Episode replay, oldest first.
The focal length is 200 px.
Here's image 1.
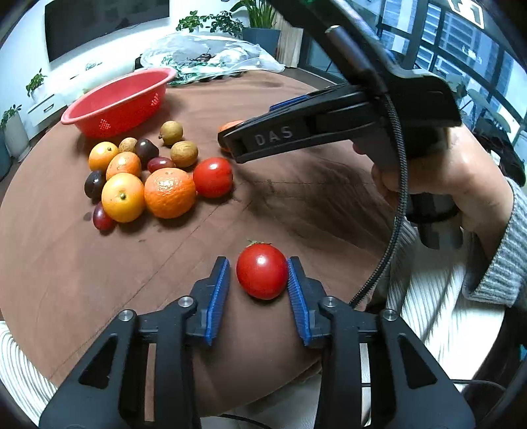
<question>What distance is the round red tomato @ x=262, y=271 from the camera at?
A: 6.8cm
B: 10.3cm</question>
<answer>B</answer>
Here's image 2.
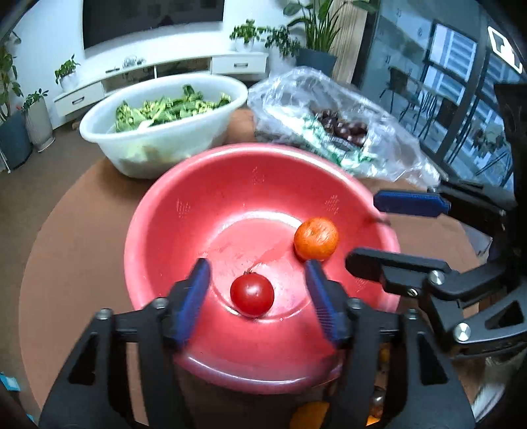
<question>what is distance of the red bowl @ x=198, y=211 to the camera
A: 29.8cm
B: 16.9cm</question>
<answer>B</answer>
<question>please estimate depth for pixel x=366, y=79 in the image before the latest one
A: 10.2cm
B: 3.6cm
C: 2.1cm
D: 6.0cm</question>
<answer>D</answer>
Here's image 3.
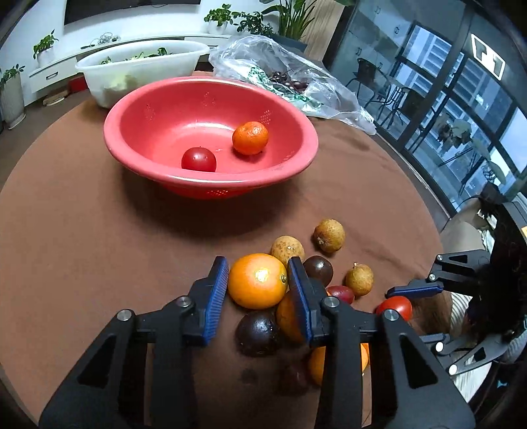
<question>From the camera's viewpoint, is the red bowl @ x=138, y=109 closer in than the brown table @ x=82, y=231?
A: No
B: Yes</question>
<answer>A</answer>
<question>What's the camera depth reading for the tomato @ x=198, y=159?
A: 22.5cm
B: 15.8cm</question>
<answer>B</answer>
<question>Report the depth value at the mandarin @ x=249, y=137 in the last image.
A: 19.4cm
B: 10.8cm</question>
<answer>A</answer>
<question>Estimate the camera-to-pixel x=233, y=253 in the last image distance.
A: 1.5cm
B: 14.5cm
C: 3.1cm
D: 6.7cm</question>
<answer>B</answer>
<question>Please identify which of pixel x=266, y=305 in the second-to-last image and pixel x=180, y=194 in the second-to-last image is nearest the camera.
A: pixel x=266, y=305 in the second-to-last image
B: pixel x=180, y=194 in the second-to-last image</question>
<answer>A</answer>
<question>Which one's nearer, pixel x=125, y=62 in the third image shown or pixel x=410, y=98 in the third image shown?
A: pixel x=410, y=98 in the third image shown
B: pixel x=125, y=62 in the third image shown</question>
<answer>B</answer>
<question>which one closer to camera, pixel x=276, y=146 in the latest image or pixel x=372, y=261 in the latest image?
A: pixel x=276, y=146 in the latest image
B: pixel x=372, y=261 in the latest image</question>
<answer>B</answer>
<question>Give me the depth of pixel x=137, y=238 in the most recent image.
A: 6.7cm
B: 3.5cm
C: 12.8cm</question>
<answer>C</answer>
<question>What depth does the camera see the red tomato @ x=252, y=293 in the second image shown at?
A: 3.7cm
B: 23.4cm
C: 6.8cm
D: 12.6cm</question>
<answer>D</answer>
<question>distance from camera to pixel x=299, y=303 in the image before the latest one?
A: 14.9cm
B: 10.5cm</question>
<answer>A</answer>
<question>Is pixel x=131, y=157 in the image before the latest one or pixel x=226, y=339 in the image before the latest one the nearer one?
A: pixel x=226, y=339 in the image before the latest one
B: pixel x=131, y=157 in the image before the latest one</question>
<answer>A</answer>
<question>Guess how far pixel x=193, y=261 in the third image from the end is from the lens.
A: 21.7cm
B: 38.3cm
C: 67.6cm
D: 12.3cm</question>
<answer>D</answer>
